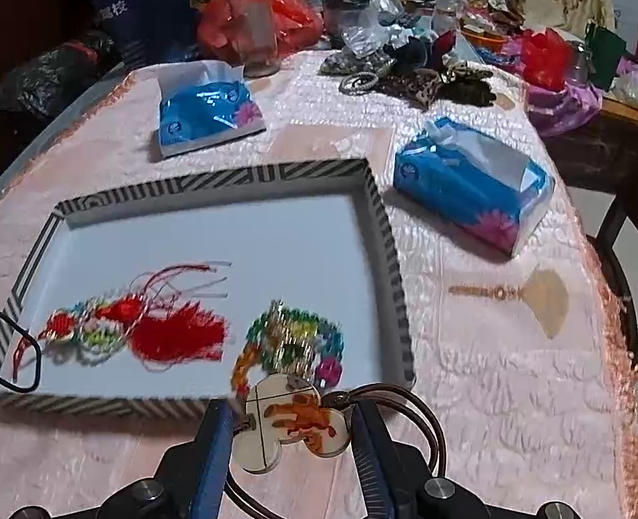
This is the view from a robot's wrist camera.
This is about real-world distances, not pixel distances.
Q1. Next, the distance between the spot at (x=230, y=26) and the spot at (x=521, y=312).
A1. 25.2 inches

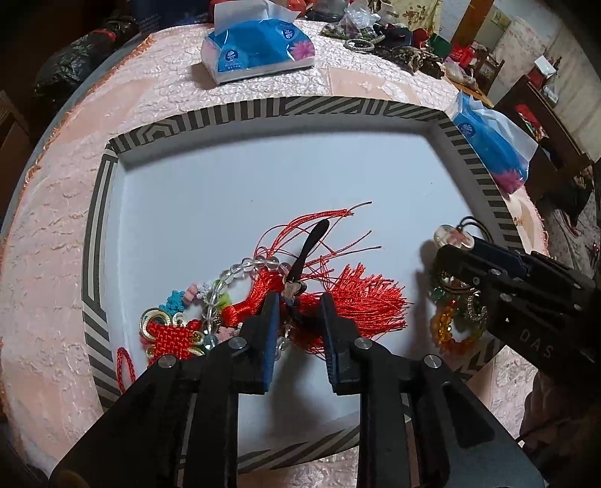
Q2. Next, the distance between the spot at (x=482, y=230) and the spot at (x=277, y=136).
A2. 8.5 inches

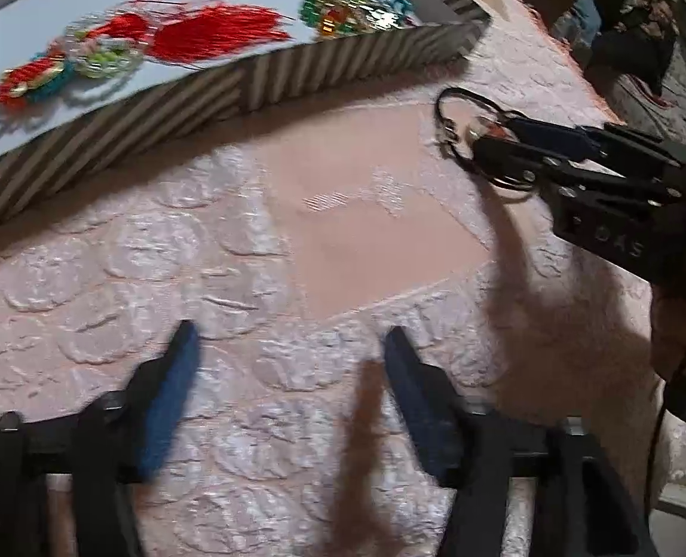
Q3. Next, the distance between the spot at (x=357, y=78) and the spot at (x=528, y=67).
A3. 7.1 inches

